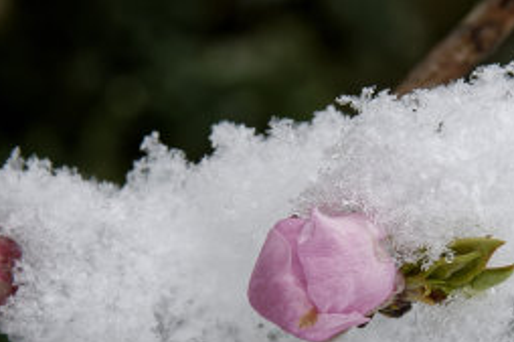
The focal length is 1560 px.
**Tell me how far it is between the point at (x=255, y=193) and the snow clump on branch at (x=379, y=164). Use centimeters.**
1.3

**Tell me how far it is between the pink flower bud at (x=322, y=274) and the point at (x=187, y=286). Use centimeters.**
2.3

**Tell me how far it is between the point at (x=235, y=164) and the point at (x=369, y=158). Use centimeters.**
1.5

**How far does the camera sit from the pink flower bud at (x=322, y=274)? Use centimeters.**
11.9

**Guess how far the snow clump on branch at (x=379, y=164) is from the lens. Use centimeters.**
12.7

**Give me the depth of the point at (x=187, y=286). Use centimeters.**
13.8

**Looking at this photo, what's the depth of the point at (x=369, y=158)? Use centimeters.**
12.7

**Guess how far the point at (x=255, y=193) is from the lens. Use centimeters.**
13.4

